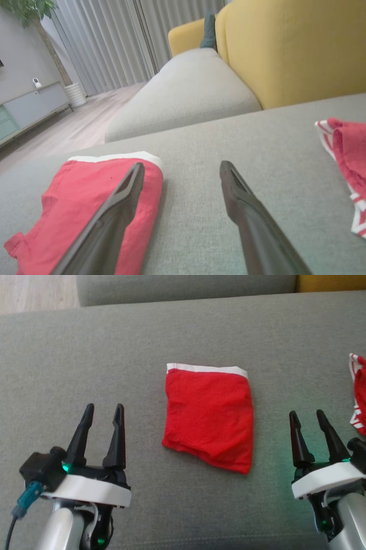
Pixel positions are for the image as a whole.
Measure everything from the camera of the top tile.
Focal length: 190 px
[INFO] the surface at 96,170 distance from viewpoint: 23 cm
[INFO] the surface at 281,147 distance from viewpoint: 26 cm
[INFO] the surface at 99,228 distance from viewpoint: 6 cm
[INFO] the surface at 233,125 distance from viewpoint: 36 cm
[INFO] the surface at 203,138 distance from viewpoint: 34 cm
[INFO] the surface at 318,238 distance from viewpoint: 15 cm
